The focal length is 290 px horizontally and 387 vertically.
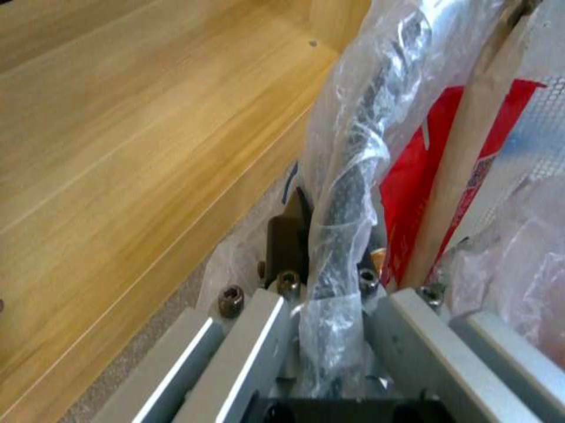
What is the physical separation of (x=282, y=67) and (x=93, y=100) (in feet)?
0.855

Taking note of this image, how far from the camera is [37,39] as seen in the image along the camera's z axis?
382 mm

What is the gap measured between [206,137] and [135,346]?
0.208 meters

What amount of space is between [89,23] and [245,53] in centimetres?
22.6

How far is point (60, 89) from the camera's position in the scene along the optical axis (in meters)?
0.357

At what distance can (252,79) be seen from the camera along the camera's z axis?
16.65 inches

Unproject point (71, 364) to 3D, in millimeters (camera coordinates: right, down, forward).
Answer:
(-195, 107, 262)

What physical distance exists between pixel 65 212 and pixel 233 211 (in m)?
0.183

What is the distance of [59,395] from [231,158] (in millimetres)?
253

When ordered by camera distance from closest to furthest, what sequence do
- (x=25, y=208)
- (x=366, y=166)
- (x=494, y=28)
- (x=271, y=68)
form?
(x=366, y=166), (x=494, y=28), (x=25, y=208), (x=271, y=68)

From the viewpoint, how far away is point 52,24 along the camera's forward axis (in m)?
0.397

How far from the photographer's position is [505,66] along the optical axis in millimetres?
138

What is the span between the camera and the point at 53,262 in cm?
27.3

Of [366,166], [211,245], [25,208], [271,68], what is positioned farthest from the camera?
[271,68]

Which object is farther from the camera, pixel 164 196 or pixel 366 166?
pixel 164 196

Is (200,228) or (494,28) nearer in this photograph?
(494,28)

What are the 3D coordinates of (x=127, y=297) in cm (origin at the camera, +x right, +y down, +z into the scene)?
(-15.3, 6.4, 28.2)

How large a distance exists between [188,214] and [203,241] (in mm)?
47

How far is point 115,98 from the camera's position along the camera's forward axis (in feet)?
1.196

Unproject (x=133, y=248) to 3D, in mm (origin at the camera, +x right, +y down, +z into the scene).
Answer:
(-152, 29, 293)

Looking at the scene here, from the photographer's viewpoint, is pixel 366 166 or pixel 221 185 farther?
pixel 221 185

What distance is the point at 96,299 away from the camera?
26.8cm

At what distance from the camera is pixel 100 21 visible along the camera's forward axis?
1.369 feet
